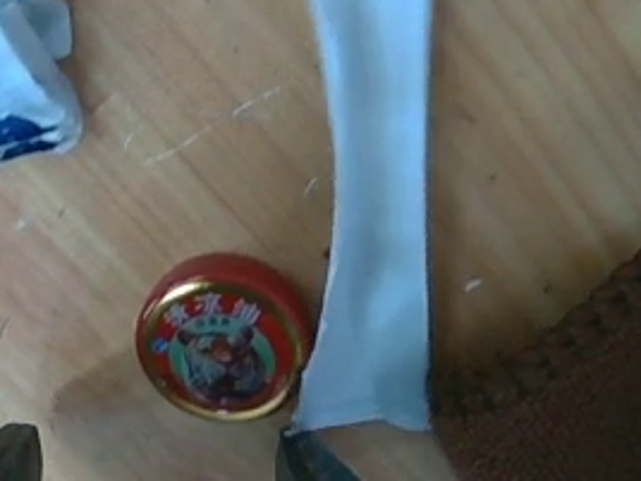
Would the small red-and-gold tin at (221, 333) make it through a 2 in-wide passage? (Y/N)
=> Y
